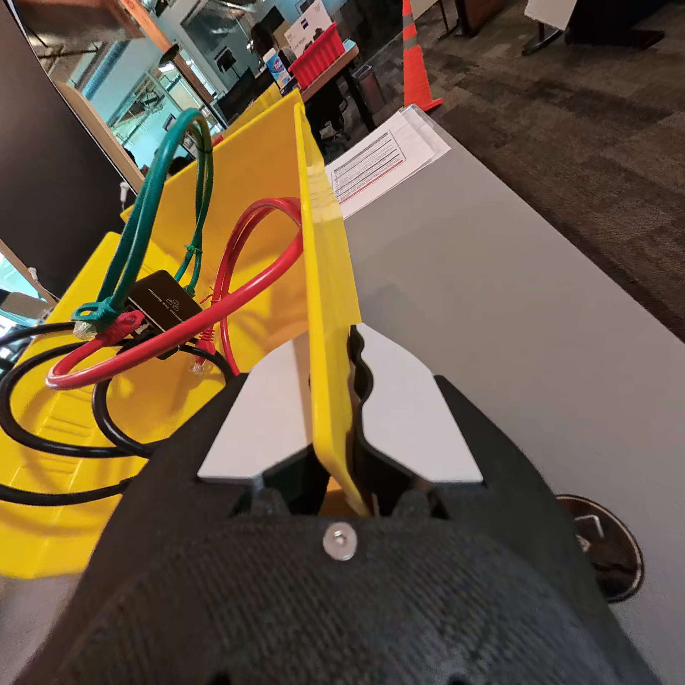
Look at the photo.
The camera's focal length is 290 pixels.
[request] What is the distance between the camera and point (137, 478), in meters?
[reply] 0.063 m
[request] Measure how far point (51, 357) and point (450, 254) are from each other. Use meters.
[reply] 0.294 m
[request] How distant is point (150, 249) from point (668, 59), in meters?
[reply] 2.189 m
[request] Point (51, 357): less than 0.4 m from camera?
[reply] yes
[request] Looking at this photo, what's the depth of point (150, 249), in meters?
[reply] 0.273 m
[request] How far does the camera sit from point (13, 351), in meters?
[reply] 1.973 m
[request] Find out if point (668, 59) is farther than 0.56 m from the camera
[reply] yes
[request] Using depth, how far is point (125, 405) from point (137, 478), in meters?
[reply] 0.185 m
